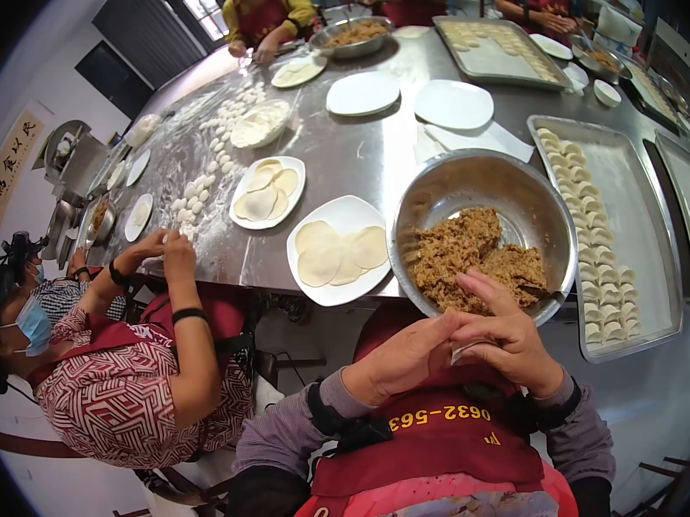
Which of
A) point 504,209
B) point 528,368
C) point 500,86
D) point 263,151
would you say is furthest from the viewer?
point 263,151

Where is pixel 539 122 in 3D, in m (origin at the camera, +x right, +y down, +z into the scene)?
(0.401, -0.291, 0.384)

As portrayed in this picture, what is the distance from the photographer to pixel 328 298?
0.420 m

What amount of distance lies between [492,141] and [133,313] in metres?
1.328

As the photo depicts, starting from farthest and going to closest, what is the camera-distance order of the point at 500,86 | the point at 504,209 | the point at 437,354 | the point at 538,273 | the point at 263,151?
the point at 263,151
the point at 500,86
the point at 504,209
the point at 538,273
the point at 437,354

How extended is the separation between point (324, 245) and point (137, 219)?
2.332ft

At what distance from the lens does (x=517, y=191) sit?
0.369 meters

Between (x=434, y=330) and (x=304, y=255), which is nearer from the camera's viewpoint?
(x=434, y=330)

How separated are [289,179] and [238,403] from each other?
1.636 feet

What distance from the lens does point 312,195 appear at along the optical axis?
1.714 feet

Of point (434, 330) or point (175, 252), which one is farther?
point (175, 252)

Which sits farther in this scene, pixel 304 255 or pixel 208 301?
pixel 208 301

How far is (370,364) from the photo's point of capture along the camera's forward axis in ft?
0.797

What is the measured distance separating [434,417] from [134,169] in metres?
1.317

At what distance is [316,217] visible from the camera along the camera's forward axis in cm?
47.2

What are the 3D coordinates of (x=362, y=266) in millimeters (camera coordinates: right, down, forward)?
(29, 13, 428)

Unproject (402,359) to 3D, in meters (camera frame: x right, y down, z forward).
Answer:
(0.052, 0.094, 0.228)

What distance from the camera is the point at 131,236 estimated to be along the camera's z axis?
0.672 metres

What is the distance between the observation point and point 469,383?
0.334 m

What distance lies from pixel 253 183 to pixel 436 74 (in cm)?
54.6

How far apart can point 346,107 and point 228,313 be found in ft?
1.812

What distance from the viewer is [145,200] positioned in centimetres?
69.6

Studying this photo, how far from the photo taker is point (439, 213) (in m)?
0.418
